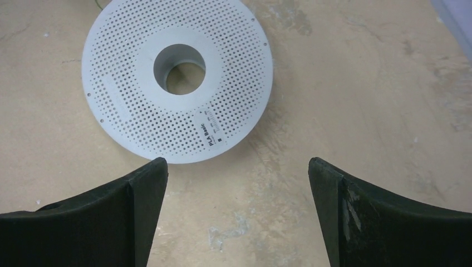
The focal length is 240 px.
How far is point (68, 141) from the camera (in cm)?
30.5
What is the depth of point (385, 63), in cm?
34.8
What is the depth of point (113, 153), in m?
0.310
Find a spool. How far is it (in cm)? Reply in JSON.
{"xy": [151, 35], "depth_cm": 25.2}
